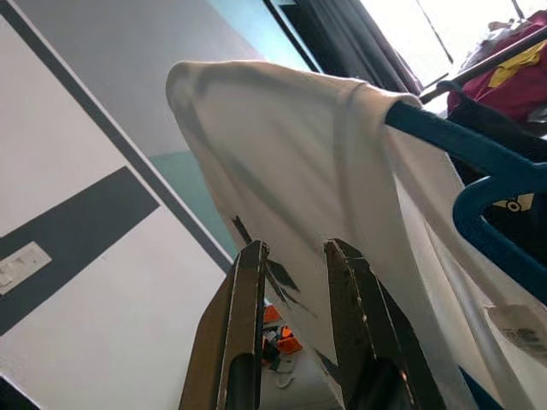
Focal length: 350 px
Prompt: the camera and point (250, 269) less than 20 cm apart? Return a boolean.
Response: true

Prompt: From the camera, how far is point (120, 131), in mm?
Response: That's 1352 mm.

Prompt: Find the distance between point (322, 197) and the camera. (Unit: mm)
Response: Point (322, 197) sits about 148 mm away.

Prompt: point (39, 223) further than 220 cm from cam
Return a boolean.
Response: false

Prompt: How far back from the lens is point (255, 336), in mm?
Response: About 69 mm.

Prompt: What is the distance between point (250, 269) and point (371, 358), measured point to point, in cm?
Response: It comes to 3.5 cm.

